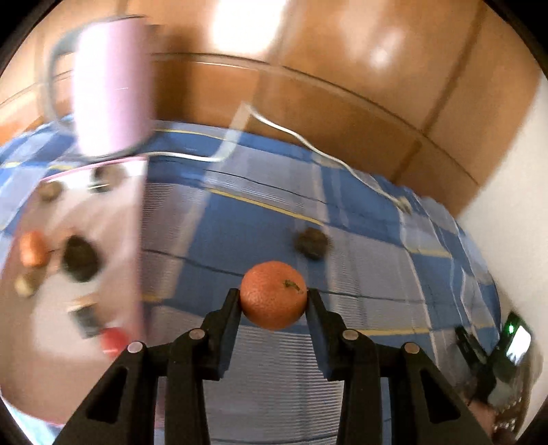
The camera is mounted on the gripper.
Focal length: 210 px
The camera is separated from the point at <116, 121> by 21.2cm.
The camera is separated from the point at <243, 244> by 23.0cm.
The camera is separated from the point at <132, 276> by 16.2cm.
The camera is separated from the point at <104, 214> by 19.0cm.
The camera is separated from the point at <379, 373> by 5.1cm.
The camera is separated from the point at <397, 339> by 20.5cm.
